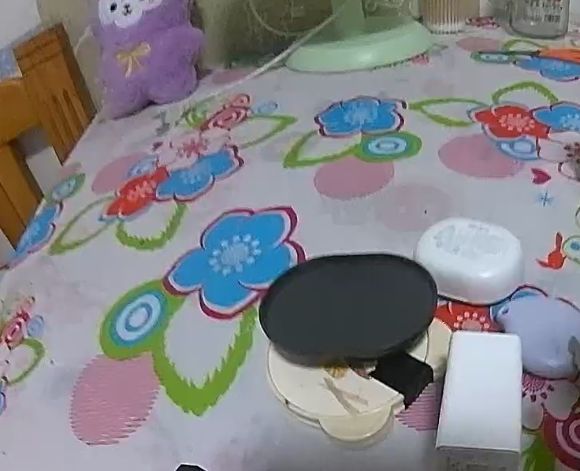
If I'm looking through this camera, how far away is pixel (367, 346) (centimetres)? 17.6 centimetres
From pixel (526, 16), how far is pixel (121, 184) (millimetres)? 474 millimetres
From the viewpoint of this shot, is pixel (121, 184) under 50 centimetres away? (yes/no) yes
